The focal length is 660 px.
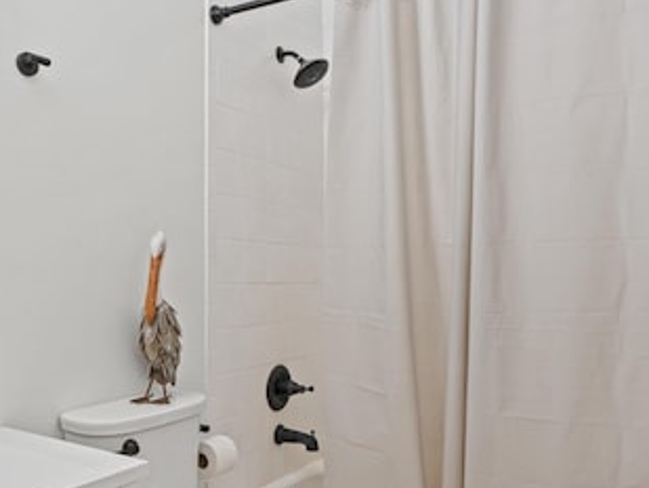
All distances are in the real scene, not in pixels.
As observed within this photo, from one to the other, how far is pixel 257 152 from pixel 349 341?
2.30 ft

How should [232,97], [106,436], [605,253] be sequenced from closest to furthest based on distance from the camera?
[106,436] → [605,253] → [232,97]

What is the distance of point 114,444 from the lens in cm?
141

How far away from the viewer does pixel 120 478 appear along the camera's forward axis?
3.46ft

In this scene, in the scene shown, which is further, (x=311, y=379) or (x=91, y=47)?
(x=311, y=379)

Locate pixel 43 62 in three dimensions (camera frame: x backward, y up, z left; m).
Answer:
(-1.42, 0.40, 0.63)

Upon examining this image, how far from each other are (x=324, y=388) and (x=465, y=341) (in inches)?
18.2

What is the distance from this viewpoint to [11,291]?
1363 millimetres

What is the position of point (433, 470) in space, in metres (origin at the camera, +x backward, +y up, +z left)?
(-1.91, -0.65, -0.30)

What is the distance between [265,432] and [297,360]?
0.96ft

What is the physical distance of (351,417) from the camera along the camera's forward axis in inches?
76.3

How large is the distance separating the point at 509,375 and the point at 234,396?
822 millimetres

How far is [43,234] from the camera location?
1.44 meters

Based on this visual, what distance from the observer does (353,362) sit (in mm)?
1943

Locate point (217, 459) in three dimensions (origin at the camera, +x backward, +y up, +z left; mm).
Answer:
(-1682, -563, 283)

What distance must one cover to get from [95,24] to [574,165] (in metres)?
1.23

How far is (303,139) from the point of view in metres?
2.45

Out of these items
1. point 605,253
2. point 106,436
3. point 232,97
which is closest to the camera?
point 106,436

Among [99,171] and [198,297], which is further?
[198,297]

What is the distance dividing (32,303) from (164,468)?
489 mm

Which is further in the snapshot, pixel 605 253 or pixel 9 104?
pixel 605 253

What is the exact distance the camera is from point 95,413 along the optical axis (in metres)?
1.45

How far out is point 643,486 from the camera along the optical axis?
1.63 metres
